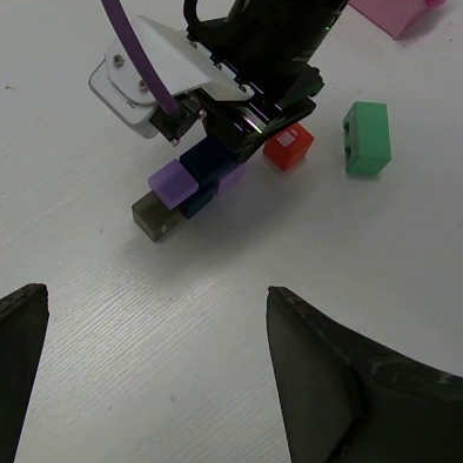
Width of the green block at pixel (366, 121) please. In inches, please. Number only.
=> 1.5
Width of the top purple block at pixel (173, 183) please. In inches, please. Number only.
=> 1.3
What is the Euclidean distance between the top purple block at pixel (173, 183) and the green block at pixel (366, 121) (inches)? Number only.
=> 7.4
